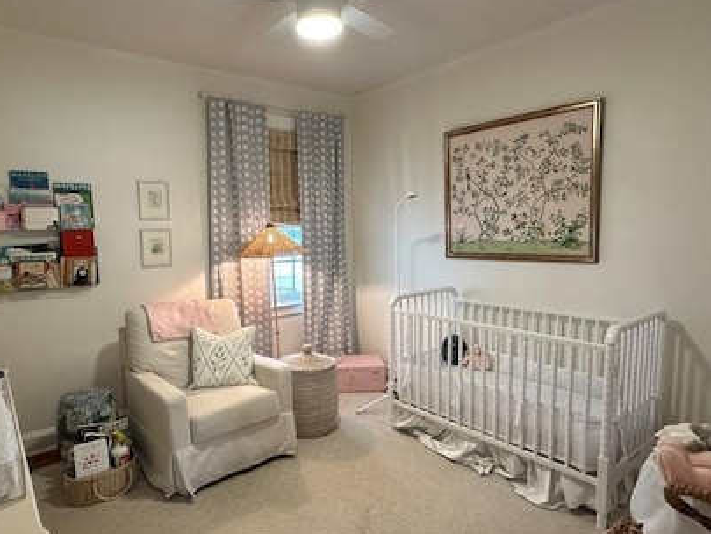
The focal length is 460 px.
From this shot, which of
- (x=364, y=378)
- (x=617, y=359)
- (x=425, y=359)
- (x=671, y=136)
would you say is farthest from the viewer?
(x=364, y=378)

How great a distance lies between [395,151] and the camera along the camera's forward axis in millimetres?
3819

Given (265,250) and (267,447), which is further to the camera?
(265,250)

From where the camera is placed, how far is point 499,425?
8.47 ft

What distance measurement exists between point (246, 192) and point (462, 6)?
1825 millimetres

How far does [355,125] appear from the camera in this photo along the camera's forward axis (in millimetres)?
4123

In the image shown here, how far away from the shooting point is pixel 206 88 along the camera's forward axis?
10.5 ft

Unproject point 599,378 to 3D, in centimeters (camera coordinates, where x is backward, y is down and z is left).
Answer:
(-271, 62, -131)

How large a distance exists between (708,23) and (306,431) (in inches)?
118

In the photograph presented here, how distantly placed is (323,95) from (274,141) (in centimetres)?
67

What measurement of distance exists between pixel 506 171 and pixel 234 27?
1.90 meters

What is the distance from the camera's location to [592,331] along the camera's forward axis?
2.85 metres

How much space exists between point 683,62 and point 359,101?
229 centimetres

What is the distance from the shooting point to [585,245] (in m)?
2.85

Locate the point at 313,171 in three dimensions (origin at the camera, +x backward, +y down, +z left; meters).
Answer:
(-3.84, -0.80, 0.38)

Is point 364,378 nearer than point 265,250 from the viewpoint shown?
No

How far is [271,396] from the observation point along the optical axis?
99.6 inches

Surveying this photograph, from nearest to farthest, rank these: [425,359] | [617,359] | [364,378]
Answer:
[617,359], [425,359], [364,378]

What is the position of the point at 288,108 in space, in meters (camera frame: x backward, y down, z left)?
(-3.71, -1.30, 0.57)

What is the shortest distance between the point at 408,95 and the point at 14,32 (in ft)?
8.73

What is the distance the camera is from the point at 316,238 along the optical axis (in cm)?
391

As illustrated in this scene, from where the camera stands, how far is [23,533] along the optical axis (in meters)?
0.88

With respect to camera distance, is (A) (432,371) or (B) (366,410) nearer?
(A) (432,371)
